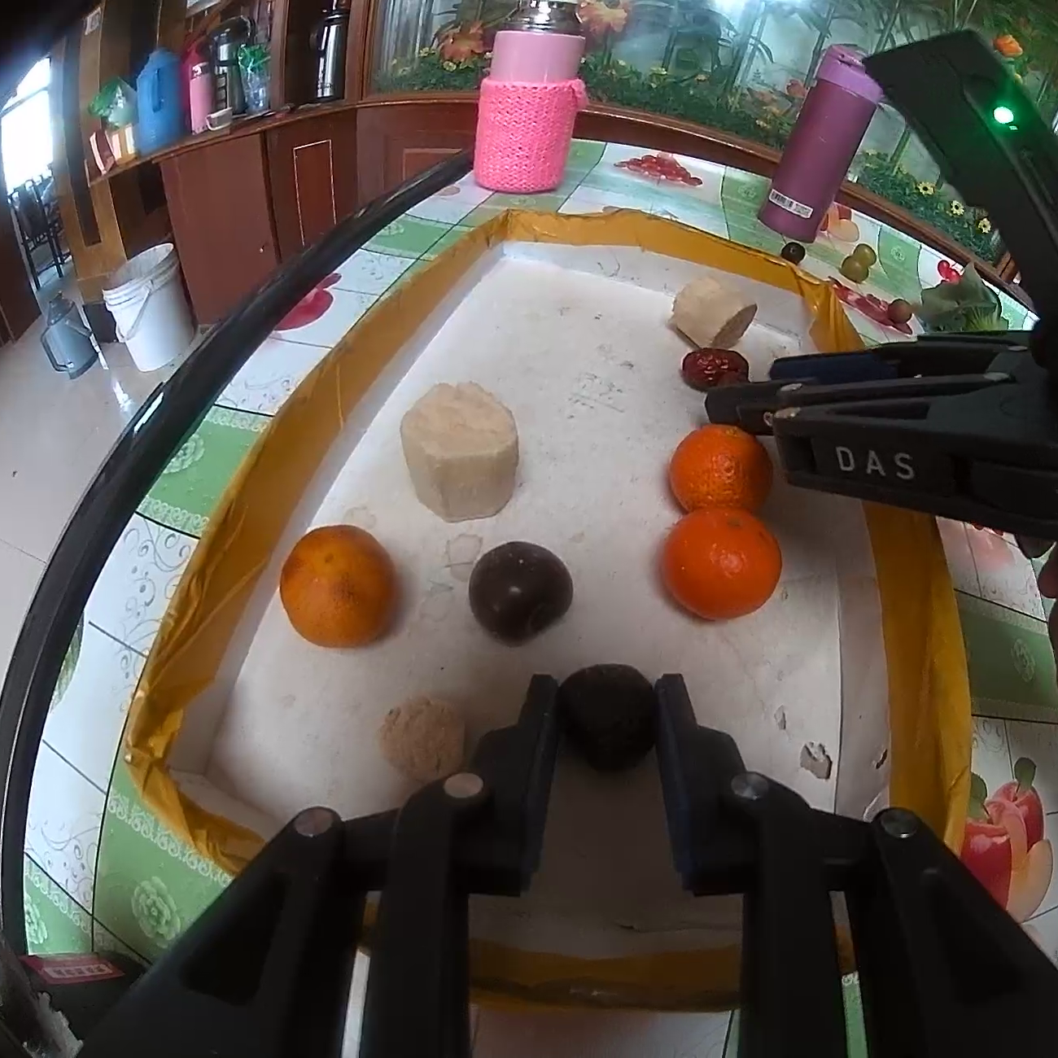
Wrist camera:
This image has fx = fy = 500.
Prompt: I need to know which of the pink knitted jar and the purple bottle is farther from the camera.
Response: the purple bottle

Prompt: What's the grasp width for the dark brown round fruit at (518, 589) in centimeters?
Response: 2.7 centimeters

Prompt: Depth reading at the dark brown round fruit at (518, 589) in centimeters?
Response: 12.5 centimeters

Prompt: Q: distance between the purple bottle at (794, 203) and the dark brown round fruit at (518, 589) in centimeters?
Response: 45.7 centimeters

